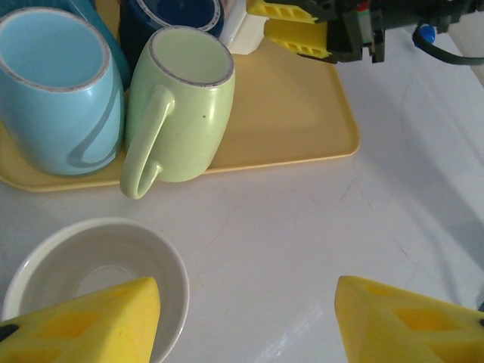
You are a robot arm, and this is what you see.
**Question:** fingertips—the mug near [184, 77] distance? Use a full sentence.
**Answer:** The mug near [184, 77] is located 139 millimeters from the end effector's fingertips.

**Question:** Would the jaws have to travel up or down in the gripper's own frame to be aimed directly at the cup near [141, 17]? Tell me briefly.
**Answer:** Shift up.

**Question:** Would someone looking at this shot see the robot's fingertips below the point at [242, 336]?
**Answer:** No.

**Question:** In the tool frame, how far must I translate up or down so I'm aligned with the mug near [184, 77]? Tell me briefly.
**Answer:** Shift 50 millimeters up.

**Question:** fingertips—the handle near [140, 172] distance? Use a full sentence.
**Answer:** The handle near [140, 172] is located 137 millimeters from the end effector's fingertips.

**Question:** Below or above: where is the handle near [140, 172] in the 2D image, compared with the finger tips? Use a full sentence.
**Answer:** The handle near [140, 172] appears above the finger tips in the 2D image.

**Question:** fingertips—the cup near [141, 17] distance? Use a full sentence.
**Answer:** The cup near [141, 17] is located 216 millimeters from the end effector's fingertips.

